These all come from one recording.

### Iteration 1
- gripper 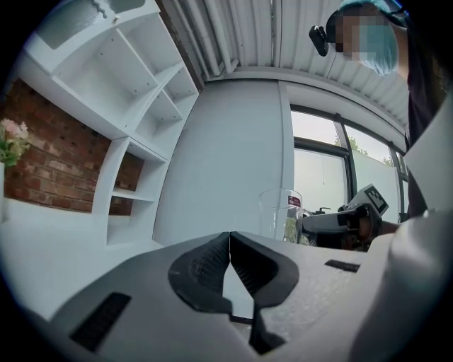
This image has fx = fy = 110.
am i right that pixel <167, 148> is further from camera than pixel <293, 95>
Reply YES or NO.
NO
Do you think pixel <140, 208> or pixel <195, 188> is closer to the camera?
pixel <140, 208>
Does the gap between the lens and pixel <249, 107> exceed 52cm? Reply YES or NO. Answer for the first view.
YES
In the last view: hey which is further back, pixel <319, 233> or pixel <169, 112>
pixel <169, 112>

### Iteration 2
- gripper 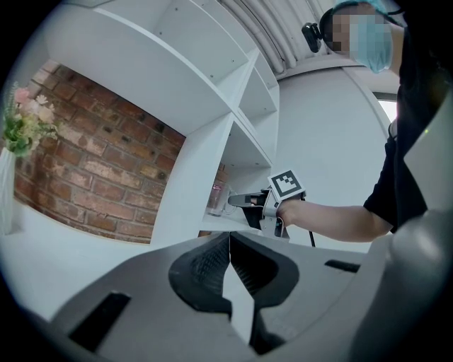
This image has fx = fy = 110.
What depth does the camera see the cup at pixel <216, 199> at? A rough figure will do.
30cm
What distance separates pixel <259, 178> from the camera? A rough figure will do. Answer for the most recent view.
43cm
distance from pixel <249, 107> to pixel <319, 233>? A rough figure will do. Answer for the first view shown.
128cm
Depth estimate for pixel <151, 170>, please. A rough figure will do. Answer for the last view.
37cm
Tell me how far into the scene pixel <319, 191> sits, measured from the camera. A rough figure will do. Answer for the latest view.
52cm
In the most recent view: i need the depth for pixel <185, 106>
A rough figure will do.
24cm
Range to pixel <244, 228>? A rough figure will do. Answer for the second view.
29cm
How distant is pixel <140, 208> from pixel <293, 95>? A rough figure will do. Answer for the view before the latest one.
211cm
